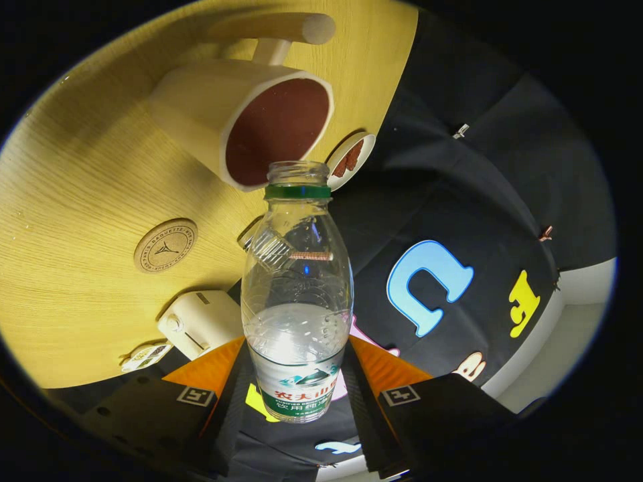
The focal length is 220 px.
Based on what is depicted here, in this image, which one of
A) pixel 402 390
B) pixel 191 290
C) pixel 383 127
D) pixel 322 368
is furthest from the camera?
pixel 383 127

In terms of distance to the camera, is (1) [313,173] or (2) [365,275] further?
(2) [365,275]

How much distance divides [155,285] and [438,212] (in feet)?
2.882

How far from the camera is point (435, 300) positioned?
67.6cm

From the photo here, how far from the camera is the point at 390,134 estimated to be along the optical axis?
0.820m

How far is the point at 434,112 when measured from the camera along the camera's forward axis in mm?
707

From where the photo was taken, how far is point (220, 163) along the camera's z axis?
0.093m

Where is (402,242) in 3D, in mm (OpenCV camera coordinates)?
(277, 2, 717)

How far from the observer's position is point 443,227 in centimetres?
73.8

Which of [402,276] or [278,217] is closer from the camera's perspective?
[278,217]

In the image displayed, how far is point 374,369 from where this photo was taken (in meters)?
0.090

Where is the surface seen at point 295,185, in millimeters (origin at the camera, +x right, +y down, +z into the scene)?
(-11, -28, 92)

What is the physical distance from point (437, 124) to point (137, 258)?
1118mm

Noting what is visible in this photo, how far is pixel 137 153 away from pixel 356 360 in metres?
0.233

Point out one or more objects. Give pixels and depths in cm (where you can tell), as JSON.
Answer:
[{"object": "round coaster", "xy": [165, 245], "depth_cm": 21.8}, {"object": "wooden bench", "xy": [66, 221]}, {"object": "cup", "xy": [244, 120]}, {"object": "bottle", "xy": [297, 294], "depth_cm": 9.3}]

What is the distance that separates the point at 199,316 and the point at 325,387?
0.972ft

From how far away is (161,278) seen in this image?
24.9 centimetres

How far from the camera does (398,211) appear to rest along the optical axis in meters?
0.744
